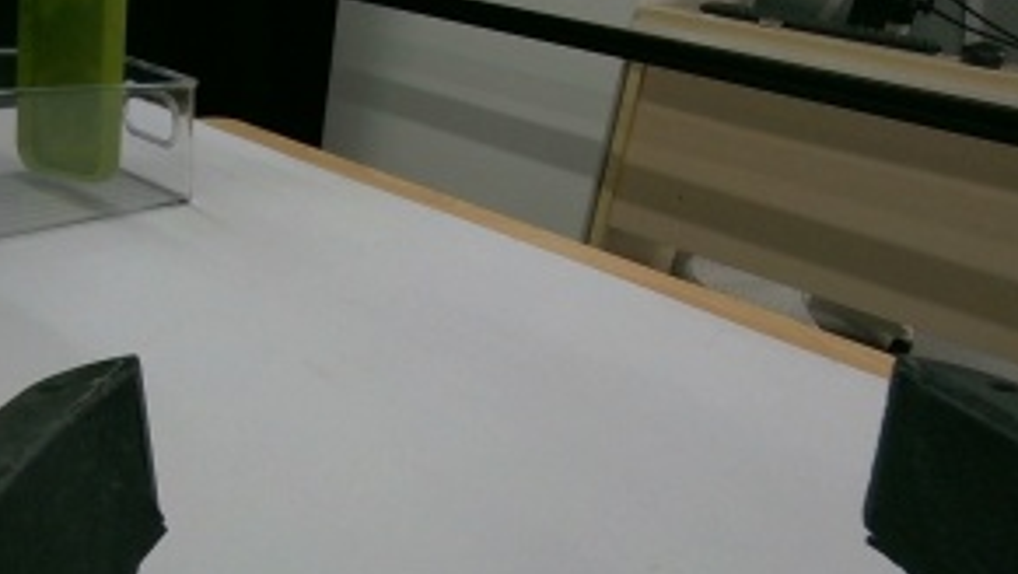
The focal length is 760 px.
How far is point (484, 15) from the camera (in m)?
1.245
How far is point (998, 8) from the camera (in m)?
1.662
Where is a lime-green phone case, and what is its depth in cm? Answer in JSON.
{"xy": [75, 148], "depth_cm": 39.9}
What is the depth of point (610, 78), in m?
1.453
